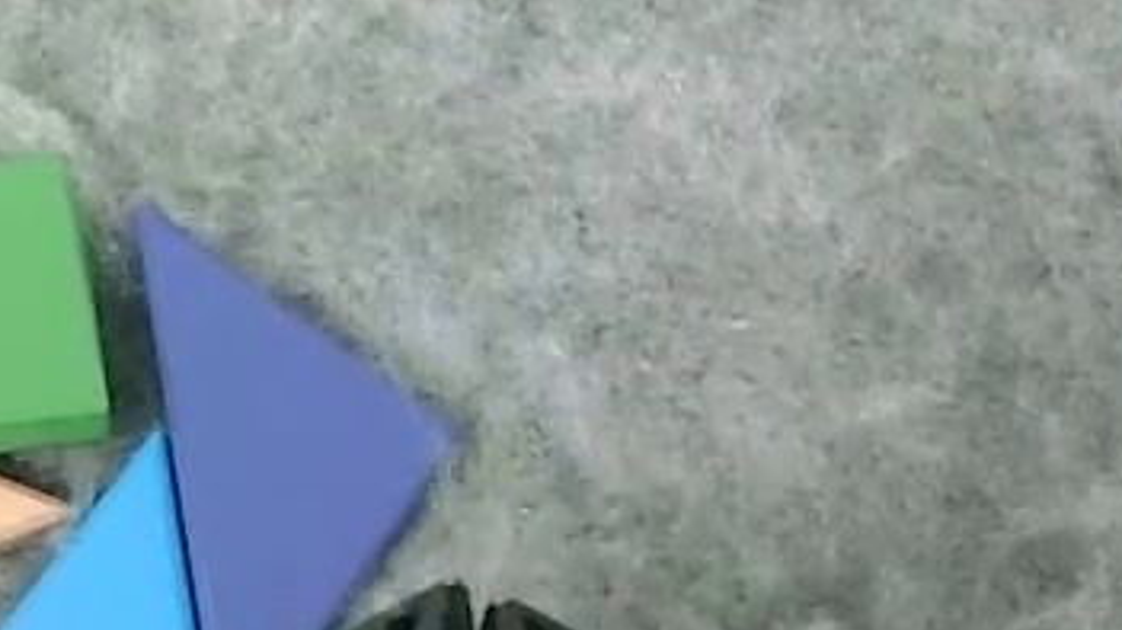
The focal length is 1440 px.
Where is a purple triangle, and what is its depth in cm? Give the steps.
Location: (308, 455)
Edge pixels: (175, 459), (440, 417)
Apparent size = sqrt((440 - 175)**2 + (459 - 417)**2) = 268 px
Physical size ~ 3.1 cm
Distance = focal length * physical size / apparent size = 1440 * 3.1 / 268 = 16.7 cm
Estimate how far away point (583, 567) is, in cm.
18.1
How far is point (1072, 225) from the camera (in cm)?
20.7
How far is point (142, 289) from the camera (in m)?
0.178
